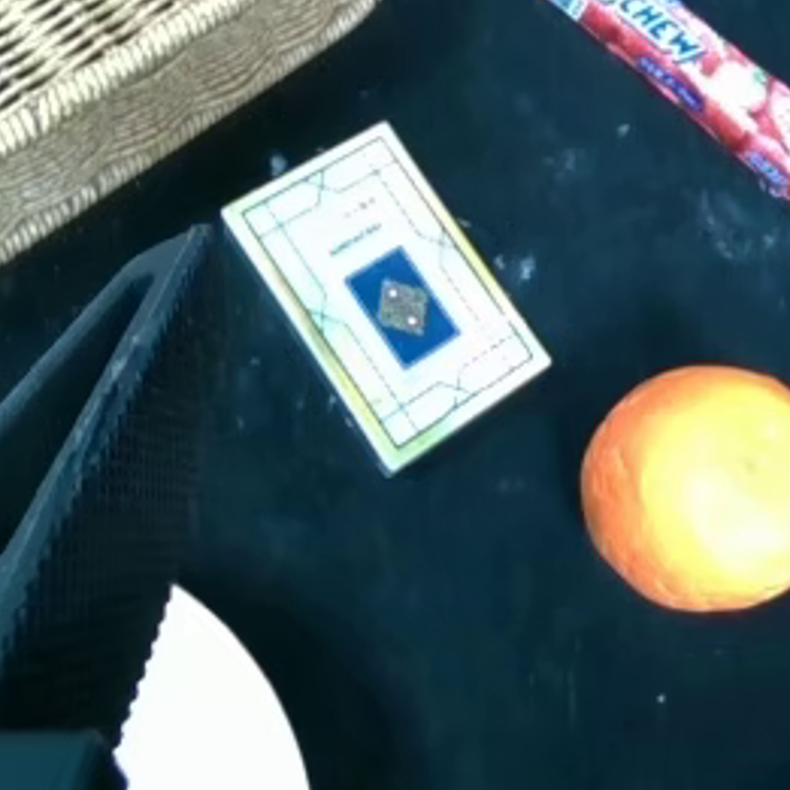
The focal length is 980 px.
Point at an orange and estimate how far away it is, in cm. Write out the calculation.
Location: (712, 473)
Edge pixels: (711, 367), (711, 609)
Apparent span = 609 - 367 = 242 px
True span ≈ 6.5 cm
Distance from the camera = focal length × true span / apparent span = 980 × 6.5 / 242 = 26.3 cm
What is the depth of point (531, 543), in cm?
30.5
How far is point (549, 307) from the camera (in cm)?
32.7
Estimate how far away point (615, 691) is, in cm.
29.8
